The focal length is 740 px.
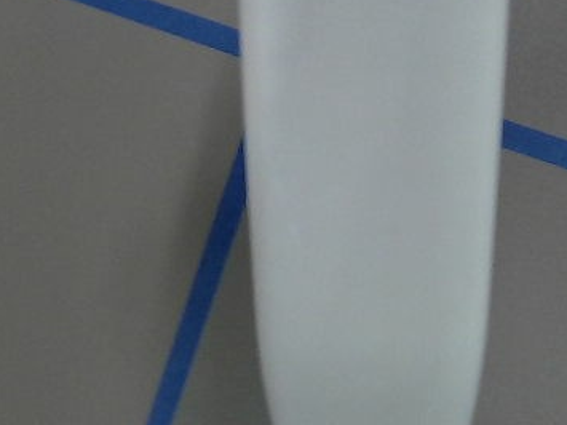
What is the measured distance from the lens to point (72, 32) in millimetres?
296

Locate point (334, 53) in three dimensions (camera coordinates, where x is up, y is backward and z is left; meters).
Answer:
(0.032, -0.149, -0.010)

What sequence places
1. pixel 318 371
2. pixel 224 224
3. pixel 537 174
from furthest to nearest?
1. pixel 224 224
2. pixel 537 174
3. pixel 318 371

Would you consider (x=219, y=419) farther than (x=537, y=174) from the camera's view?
Yes

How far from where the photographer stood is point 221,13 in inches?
11.17

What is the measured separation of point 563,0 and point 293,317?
0.175 metres

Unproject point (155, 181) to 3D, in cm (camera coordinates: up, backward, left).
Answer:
(1.2, -29.7, 5.1)

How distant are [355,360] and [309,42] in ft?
0.215

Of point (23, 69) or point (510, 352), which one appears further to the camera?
point (23, 69)

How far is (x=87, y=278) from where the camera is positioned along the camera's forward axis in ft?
1.005

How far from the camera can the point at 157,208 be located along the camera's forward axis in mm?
298

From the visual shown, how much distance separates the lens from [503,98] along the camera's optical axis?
269 millimetres

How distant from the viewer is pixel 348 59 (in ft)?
0.487

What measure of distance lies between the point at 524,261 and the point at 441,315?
13.6 centimetres

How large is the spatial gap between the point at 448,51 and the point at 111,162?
18.1cm

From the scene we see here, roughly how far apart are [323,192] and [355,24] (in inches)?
1.36

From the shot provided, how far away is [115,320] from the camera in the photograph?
0.306 m

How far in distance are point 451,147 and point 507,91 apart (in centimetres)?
12.8

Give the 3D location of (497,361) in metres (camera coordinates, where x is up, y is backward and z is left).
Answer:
(-0.057, -0.280, -0.082)

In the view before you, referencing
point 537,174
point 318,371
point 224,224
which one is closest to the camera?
point 318,371

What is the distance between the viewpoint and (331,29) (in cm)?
14.9

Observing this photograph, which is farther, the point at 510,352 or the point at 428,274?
the point at 510,352

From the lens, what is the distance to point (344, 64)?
0.149 m
